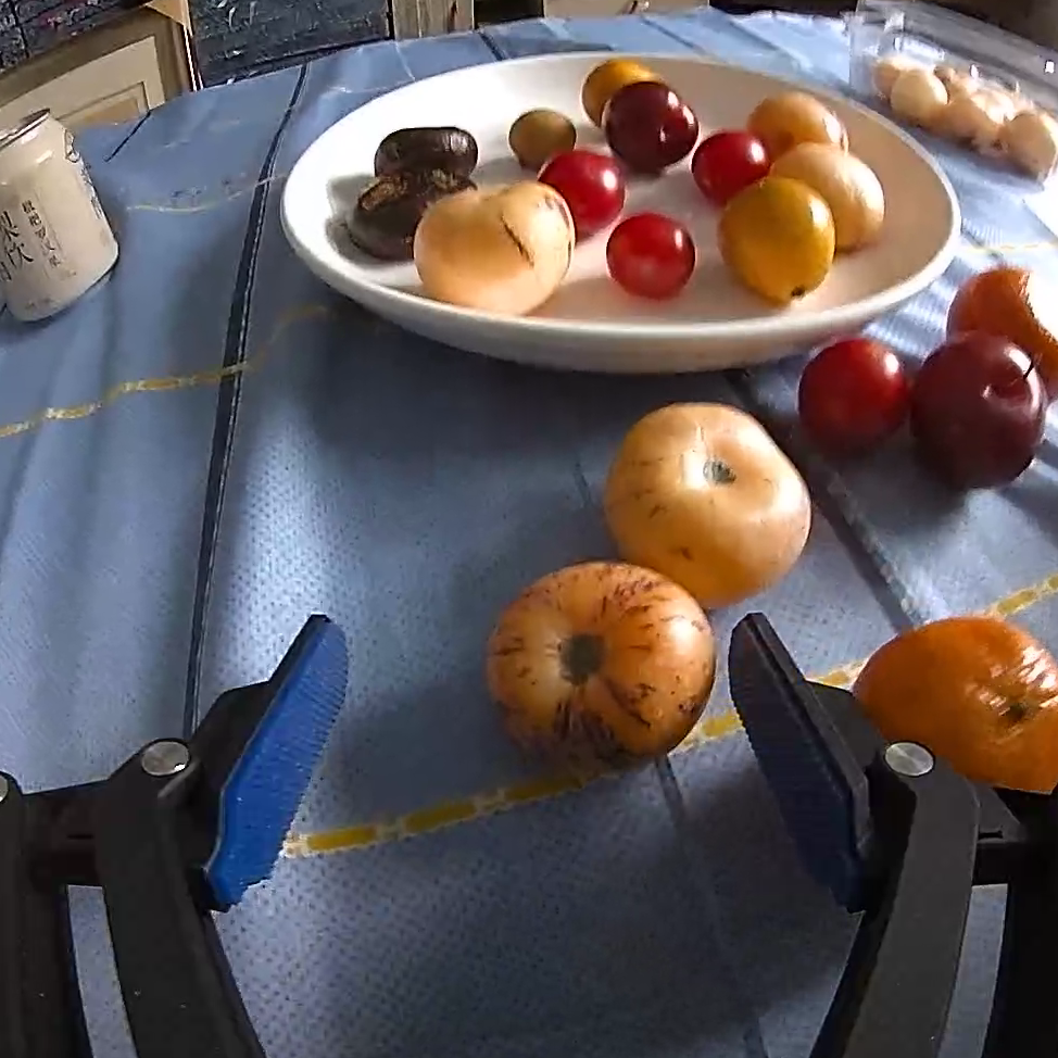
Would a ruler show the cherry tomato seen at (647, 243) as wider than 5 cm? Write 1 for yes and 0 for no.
0
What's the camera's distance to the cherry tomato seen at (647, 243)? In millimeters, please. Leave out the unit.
188
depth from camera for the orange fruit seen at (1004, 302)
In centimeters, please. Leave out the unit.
15.4
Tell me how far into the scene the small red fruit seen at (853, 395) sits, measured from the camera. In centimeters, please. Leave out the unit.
15.0
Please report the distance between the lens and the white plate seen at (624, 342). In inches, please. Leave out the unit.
5.8
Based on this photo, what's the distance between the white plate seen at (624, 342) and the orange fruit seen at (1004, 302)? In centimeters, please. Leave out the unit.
11.6
